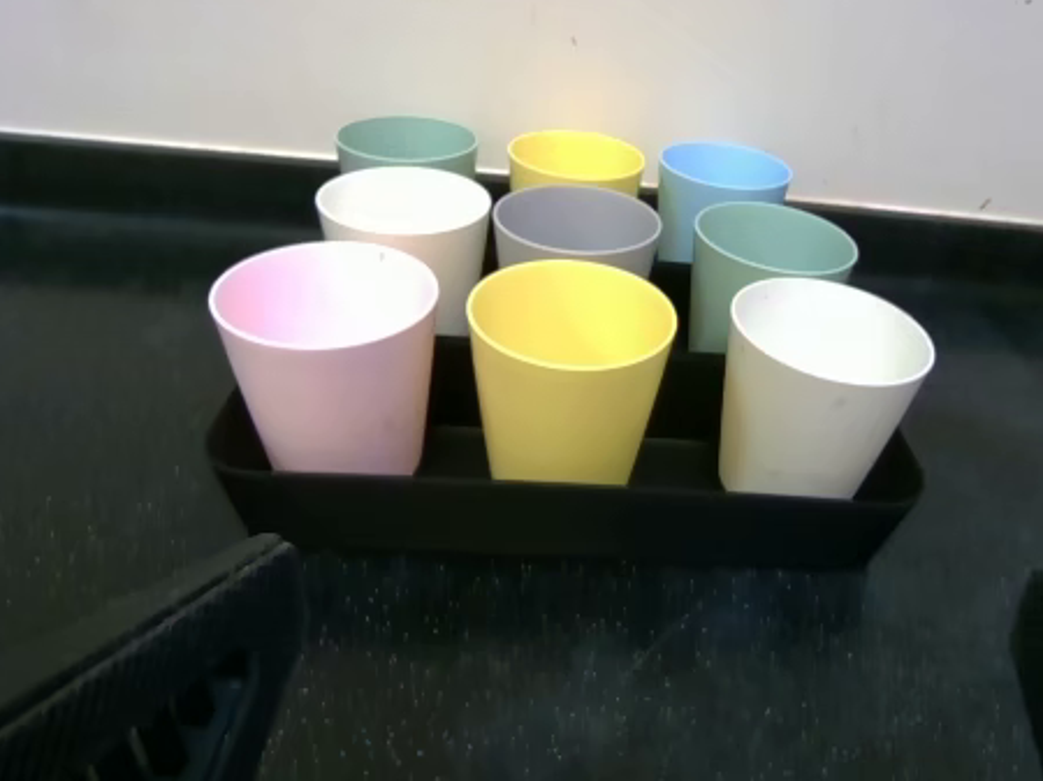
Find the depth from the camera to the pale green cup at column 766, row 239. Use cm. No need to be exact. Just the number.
39
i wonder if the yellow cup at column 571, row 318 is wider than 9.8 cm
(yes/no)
no
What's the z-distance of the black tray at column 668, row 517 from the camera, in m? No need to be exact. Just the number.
0.28
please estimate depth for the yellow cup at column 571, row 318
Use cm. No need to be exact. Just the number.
32
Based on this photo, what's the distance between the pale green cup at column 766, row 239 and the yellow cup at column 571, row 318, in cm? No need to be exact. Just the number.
13
